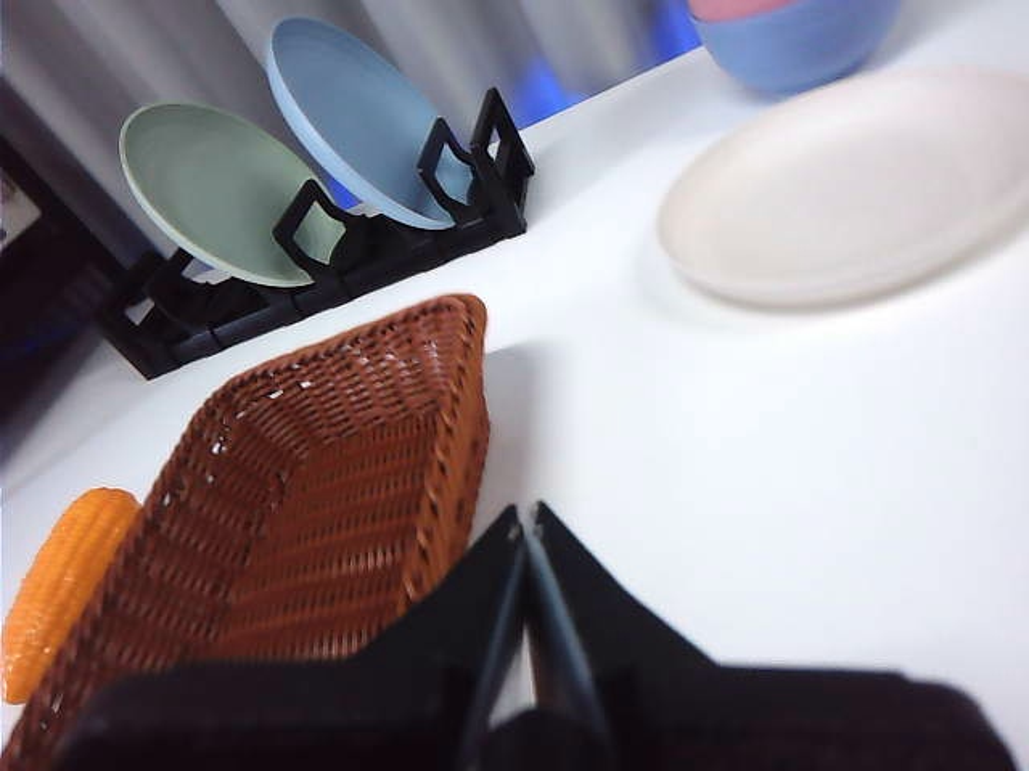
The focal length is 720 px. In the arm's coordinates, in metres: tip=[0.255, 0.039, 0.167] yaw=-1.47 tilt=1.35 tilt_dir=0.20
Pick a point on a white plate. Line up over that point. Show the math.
White plate: at (852, 183)
Going straight down, the gripper lands: below the image
Offset right in the image ≈ 0.155 m
Offset up in the image ≈ 0.319 m
Image right, in the arm's axes = (cos(yaw), sin(yaw)) = (cos(-1.47), sin(-1.47)) = (0.101, -0.995)
Image up, in the arm's axes = (-sin(yaw), cos(yaw)) = (0.995, 0.101)
Move = offset right × image right + offset up × image up = 0.155 × (0.101, -0.995) + 0.319 × (0.995, 0.101) = (0.333, -0.122) m
New position = tip + move = (0.255, 0.039) + (0.333, -0.122) = (0.588, -0.083) m
Distance to move = √(0.333² + (-0.122)²) = 0.355 m
Lined up already (within 0.02 m)? 0.355 ≥ 0.02, so no
